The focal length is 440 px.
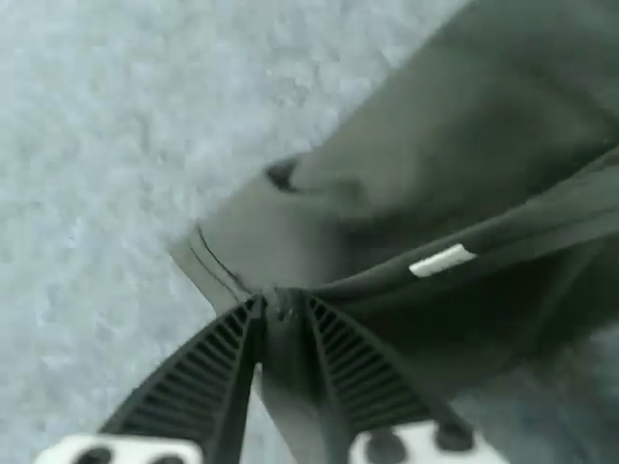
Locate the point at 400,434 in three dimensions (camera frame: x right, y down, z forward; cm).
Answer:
(1.6, 3.5, 7.5)

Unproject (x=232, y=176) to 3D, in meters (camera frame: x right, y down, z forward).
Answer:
(-0.038, -0.027, 0.213)

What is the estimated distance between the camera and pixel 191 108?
231 mm

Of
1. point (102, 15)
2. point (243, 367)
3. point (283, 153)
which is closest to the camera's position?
point (243, 367)

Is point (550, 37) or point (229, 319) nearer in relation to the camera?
point (229, 319)

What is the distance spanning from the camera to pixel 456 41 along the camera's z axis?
0.178m

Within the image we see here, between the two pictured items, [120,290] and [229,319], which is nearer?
[229,319]

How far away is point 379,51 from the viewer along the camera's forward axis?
202 millimetres

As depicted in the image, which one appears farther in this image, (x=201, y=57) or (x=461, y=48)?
(x=201, y=57)

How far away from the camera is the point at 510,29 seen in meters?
0.170

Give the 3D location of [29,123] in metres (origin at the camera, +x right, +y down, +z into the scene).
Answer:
(-0.173, -0.067, 0.271)

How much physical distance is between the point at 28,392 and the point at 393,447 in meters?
0.223

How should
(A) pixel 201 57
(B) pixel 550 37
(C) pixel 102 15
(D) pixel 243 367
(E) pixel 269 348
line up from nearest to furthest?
(D) pixel 243 367 < (E) pixel 269 348 < (B) pixel 550 37 < (A) pixel 201 57 < (C) pixel 102 15

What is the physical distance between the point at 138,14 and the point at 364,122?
0.170 m

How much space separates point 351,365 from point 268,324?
3.3 cm

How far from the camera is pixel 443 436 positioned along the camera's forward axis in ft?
0.246

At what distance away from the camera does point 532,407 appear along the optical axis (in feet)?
0.497

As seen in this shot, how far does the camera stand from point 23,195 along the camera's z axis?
0.847 ft

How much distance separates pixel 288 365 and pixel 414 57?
0.139 metres

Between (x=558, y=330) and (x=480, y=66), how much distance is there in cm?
10.1

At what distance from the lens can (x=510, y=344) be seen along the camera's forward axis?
15.1cm

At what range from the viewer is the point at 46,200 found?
0.251m

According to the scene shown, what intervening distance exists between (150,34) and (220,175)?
106 mm
